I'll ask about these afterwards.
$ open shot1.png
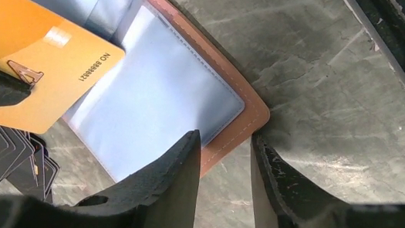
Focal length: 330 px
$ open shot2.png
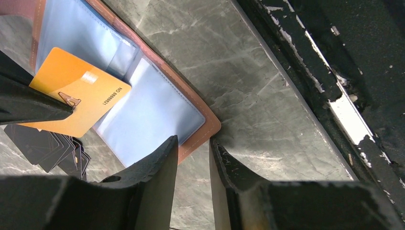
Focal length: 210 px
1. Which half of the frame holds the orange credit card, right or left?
left
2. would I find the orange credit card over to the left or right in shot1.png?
left
